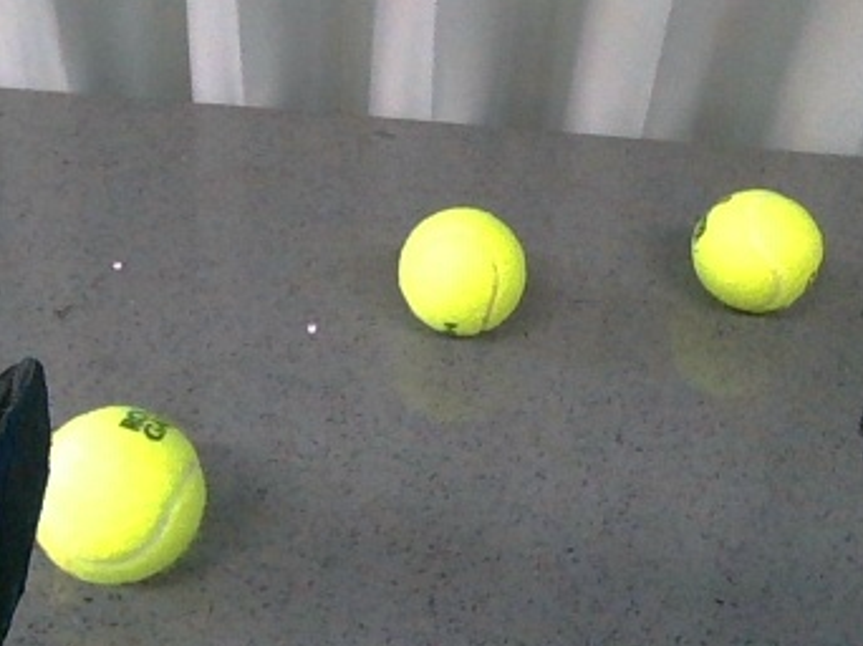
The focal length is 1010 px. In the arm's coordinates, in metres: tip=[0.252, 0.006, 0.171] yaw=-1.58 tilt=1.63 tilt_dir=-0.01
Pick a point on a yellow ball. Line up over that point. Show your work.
Yellow ball: at (122, 505)
Spot straight below the gripper: below the image
Offset right in the image ≈ -0.088 m
Offset up in the image ≈ 0.194 m
Image right, in the arm's axes = (cos(yaw), sin(yaw)) = (cos(-1.58), sin(-1.58)) = (-0.009, -1.000)
Image up, in the arm's axes = (-sin(yaw), cos(yaw)) = (1.000, -0.009)
Move = offset right × image right + offset up × image up = -0.088 × (-0.009, -1.000) + 0.194 × (1.000, -0.009) = (0.195, 0.086) m
Goal = tip + move = (0.252, 0.006) + (0.195, 0.086) = (0.447, 0.092) m
Length of the move = √(0.195² + 0.086²) = 0.213 m
Lined up already (within 0.02 m)? 0.213 ≥ 0.02, so no
